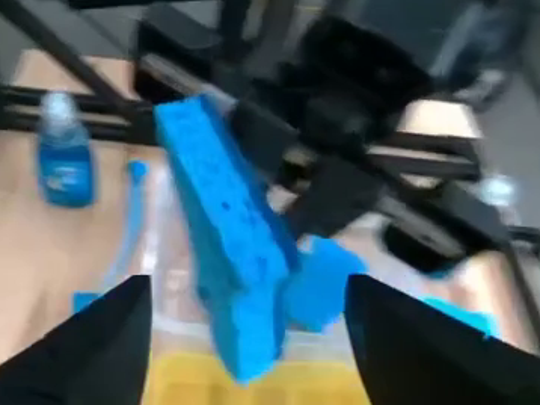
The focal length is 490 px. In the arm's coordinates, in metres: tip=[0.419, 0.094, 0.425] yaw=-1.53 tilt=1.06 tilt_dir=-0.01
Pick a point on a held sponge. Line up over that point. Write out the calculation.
Held sponge: pixel (228, 251)
Where the gripper would land: (255, 298)
Gap right in the picture ≈ -0.007 m
Gap up in the picture ≈ 0.011 m
Picture right, in the arm's axes = (cos(yaw), sin(yaw)) = (cos(-1.53), sin(-1.53)) = (0.041, -0.999)
Picture up, in the arm's axes = (-sin(yaw), cos(yaw)) = (0.999, 0.041)
Move = gap right * picture right + gap up * picture up = -0.007 * (0.041, -0.999) + 0.011 * (0.999, 0.041) = (0.011, 0.007) m
Target = tip + move = (0.419, 0.094) + (0.011, 0.007) = (0.430, 0.101) m
Distance to move = sqrt(0.011^2 + 0.007^2) = 0.013 m
Lined up before the move (within 0.02 m)? 0.013 < 0.02, so yes
